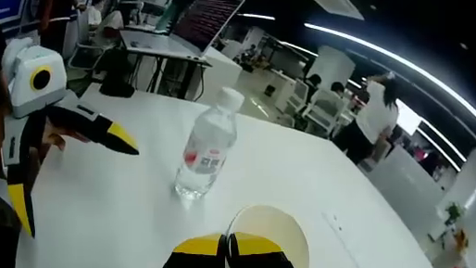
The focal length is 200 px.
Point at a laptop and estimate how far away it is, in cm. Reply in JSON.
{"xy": [209, 13], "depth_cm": 58.7}
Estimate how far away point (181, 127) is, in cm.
47.3
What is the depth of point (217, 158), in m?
0.256
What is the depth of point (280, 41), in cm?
424.2
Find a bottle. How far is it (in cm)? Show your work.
Position in the image: (213, 135)
Edge pixels: (190, 136), (228, 150)
Size in the image = √((228 - 190)² + (150 - 136)²) = 40 px
Real size ≈ 5.2 cm
Depth = focal length · real size / size in the image = 200 · 5.2 / 40 = 26.0 cm
